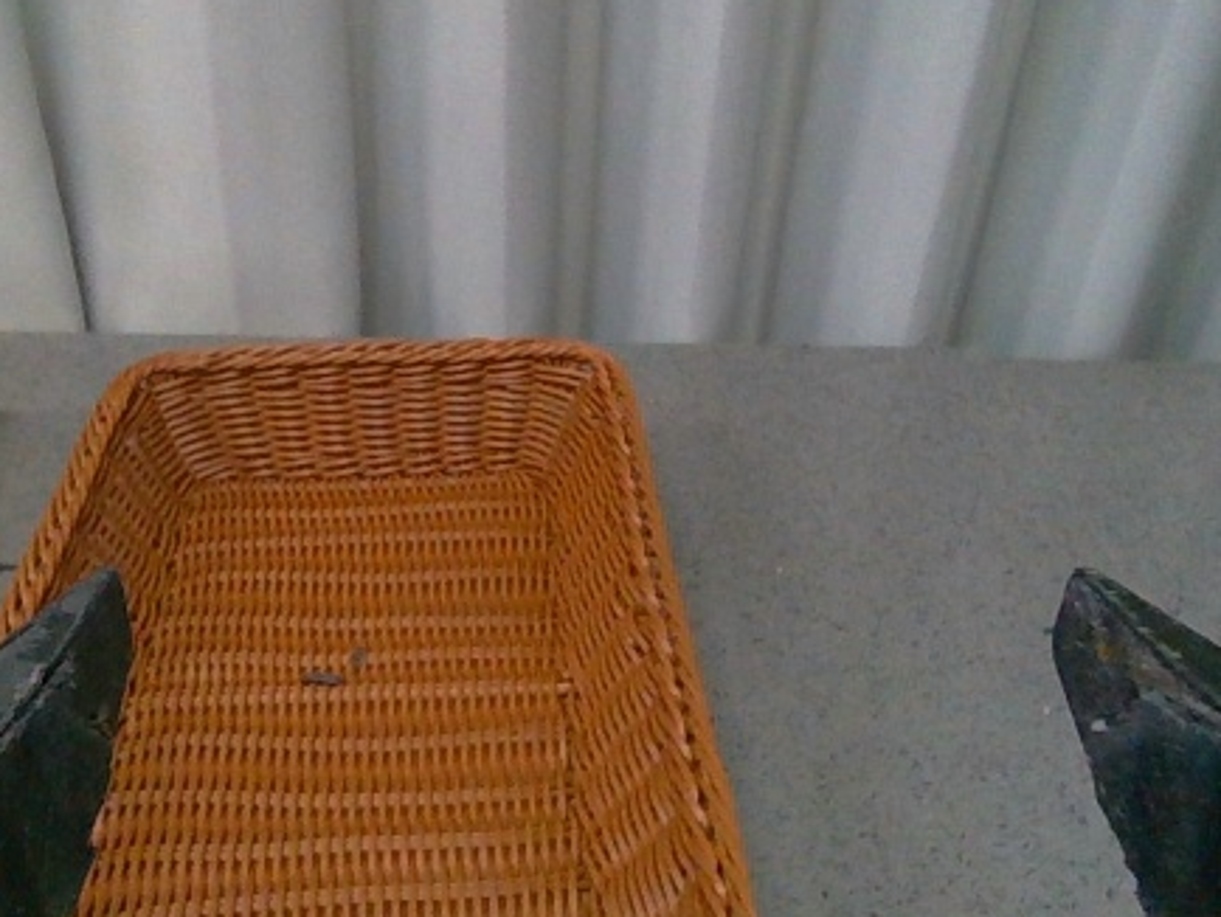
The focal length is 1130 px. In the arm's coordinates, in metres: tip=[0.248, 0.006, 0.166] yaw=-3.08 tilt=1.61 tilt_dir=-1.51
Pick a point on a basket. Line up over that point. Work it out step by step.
Basket: at (417, 769)
Where the gripper would land: below the picture
Error right in the picture ≈ -0.038 m
Error up in the picture ≈ 0.210 m
Picture right, in the arm's axes = (cos(yaw), sin(yaw)) = (cos(-3.08), sin(-3.08)) = (-0.998, -0.062)
Picture up, in the arm's axes = (-sin(yaw), cos(yaw)) = (0.062, -0.998)
Move = error right * picture right + error up * picture up = -0.038 * (-0.998, -0.062) + 0.210 * (0.062, -0.998) = (0.051, -0.207) m
Goal = tip + move = (0.248, 0.006) + (0.051, -0.207) = (0.299, -0.201) m
Length of the move = sqrt(0.051^2 + (-0.207)^2) = 0.213 m
Lined up before moving (within 0.02 m)? 0.213 >= 0.02, so no
